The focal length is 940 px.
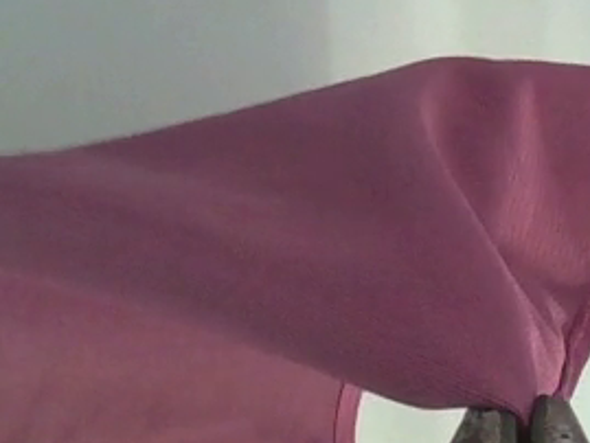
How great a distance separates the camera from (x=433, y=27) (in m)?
0.494

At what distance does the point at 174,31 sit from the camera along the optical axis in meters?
0.352

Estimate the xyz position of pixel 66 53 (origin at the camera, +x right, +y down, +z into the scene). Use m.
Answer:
(-0.066, -0.050, 0.318)

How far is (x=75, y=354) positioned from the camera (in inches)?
12.44

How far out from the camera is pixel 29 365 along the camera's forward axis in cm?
30.4

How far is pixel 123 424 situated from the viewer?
332 mm

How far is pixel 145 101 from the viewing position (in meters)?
0.342

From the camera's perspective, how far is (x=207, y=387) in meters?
0.363

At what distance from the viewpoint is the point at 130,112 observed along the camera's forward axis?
33.7 centimetres

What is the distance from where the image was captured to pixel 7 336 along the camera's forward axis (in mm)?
295
